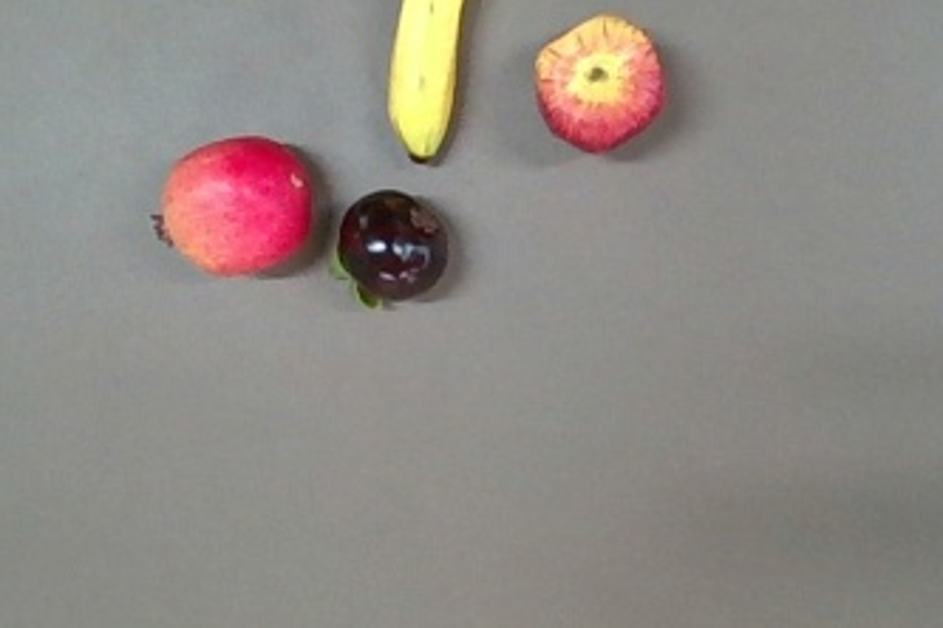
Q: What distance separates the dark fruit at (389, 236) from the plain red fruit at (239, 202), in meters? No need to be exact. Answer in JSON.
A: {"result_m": 0.08}
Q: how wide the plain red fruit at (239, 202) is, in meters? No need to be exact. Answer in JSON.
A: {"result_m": 0.08}
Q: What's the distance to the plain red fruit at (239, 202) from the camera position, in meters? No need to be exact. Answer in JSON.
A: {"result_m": 0.58}
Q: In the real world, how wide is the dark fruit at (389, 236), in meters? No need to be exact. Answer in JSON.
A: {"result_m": 0.06}
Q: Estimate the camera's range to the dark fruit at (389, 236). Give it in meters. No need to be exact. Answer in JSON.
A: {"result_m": 0.59}
